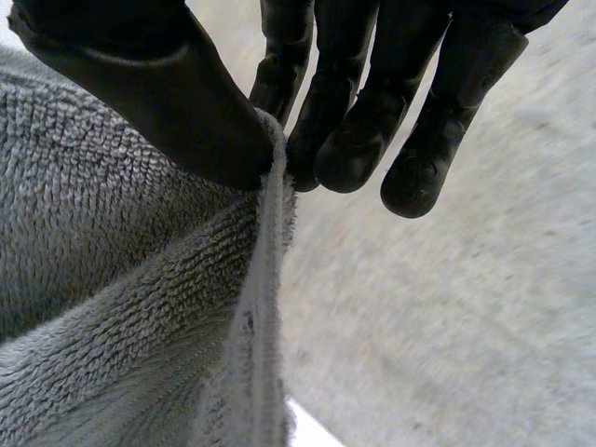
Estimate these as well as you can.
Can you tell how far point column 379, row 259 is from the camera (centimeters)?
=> About 57.7 cm from the camera.
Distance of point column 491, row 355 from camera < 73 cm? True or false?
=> True.
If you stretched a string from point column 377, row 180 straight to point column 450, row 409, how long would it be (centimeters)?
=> Roughly 35.8 cm.
